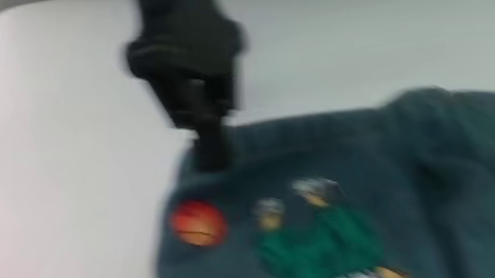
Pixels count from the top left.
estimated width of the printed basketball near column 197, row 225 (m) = 0.03
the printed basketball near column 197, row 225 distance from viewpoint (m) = 0.42
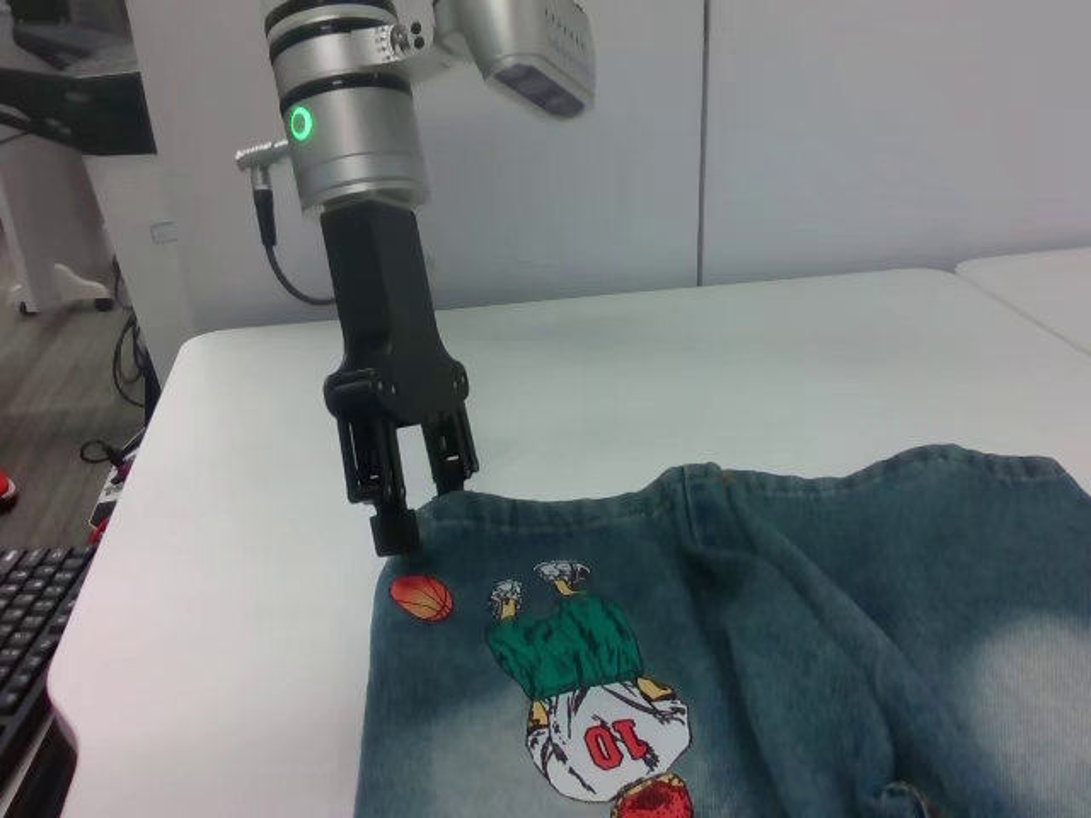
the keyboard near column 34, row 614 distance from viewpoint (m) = 0.70
